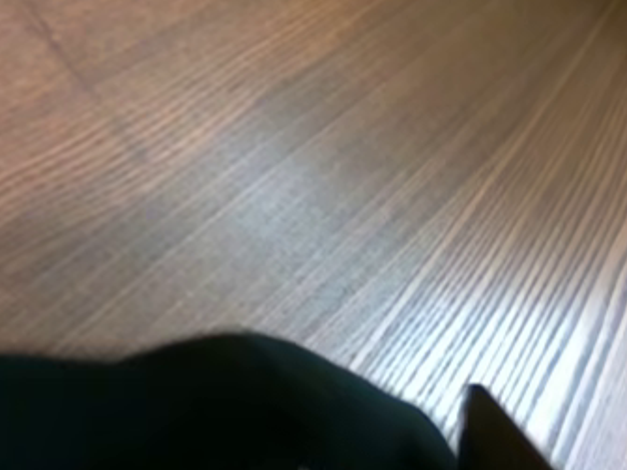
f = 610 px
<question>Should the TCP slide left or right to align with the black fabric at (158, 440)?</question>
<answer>left</answer>
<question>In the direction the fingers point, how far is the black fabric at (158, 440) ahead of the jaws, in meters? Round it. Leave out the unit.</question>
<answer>0.08</answer>
